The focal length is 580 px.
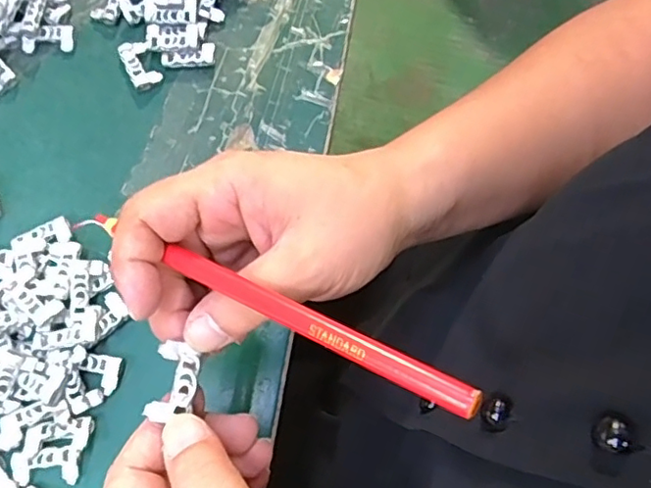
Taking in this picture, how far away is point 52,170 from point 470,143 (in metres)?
0.23

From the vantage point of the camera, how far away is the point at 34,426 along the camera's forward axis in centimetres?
27.4

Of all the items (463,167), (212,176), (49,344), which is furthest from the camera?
(49,344)

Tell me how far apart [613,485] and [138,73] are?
0.30 m

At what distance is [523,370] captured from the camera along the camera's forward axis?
192mm

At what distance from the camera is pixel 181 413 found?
214 mm

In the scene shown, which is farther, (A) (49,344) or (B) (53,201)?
(B) (53,201)

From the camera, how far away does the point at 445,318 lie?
0.883 ft

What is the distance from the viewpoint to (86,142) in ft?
1.08

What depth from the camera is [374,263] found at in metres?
0.22

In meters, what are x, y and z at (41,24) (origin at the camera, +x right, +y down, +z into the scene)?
(-0.167, -0.129, 0.343)

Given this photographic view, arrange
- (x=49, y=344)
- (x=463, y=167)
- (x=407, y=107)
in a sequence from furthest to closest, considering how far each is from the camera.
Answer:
(x=407, y=107) → (x=49, y=344) → (x=463, y=167)

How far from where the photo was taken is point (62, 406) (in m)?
0.28

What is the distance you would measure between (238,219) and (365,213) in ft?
0.15

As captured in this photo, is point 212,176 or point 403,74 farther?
point 403,74

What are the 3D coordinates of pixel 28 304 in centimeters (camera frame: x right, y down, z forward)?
(-14.4, 2.9, 28.3)

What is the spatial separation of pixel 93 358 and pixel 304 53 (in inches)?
8.07

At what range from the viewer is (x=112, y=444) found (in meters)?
0.28

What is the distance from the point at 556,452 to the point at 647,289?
0.05 m

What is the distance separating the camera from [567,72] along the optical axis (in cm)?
28.2

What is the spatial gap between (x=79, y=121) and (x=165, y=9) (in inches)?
3.20

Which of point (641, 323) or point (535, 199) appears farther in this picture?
point (535, 199)

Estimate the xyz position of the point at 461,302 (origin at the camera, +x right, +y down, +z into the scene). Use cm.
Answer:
(6.2, 2.7, 26.5)
